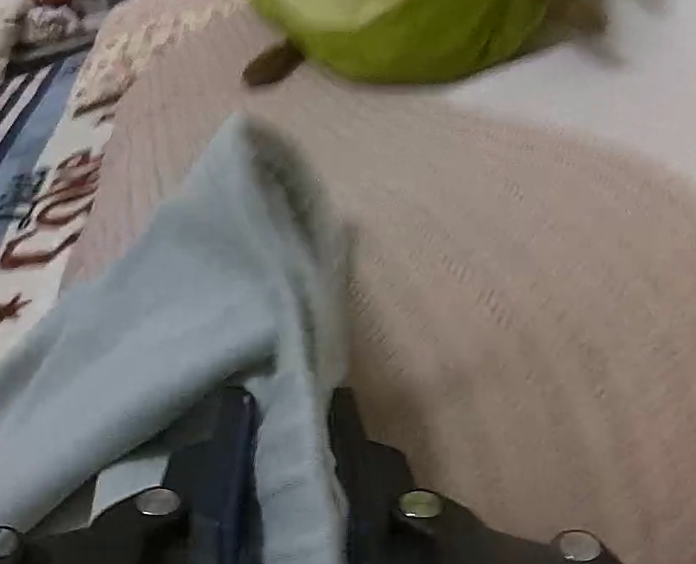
which is nearer, pixel [340, 174] or the point at [291, 456]
The point at [291, 456] is closest.
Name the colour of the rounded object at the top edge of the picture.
It is yellowish green.
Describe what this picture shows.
A dark gripper holds a piece of pale blue-grey cloth above a beige-pink fabric surface, with a rounded green object at the top and some printed fabric at the left.
Using depth, how far is the point at [589, 304] from the point at [291, 456]? A rough figure will do.
That's roughly 4 inches.
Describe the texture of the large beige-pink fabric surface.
It has a ribbed look, with rows of fine lines running across it.
